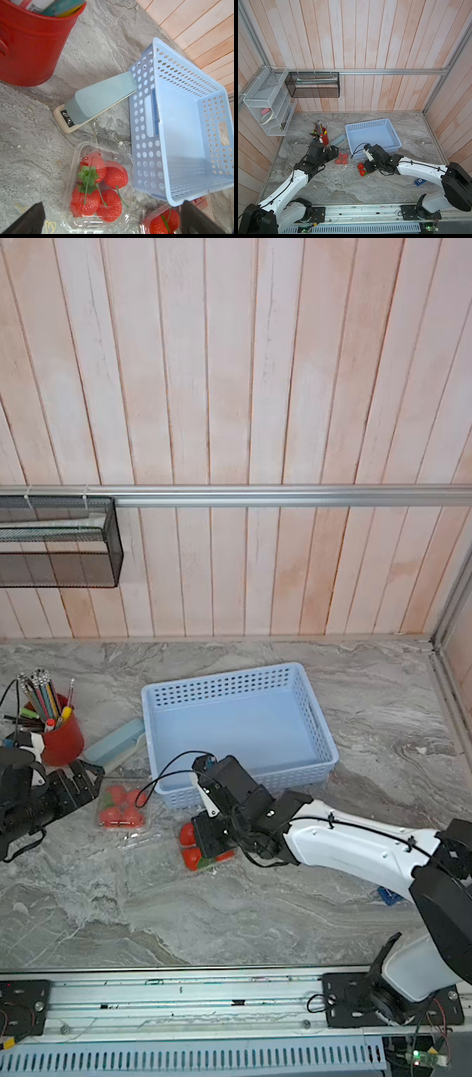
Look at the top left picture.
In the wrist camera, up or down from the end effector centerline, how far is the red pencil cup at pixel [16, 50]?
Up: 9.0 cm
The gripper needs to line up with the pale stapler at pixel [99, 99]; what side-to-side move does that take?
Left: 1.6 cm
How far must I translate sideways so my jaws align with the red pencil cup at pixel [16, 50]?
Left: 8.3 cm
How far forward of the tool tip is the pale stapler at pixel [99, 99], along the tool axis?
Roughly 11.0 cm
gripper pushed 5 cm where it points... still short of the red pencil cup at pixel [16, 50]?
Yes
